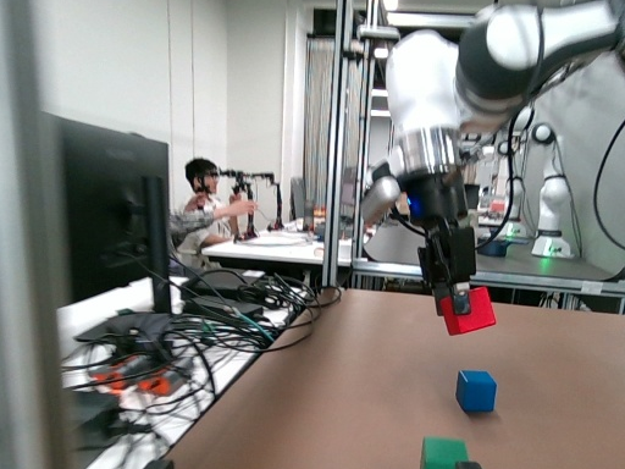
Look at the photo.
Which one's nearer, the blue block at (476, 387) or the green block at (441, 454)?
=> The green block.
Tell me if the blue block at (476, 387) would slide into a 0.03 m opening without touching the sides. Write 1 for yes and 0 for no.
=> 0
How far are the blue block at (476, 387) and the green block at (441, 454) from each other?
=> About 0.229 m.
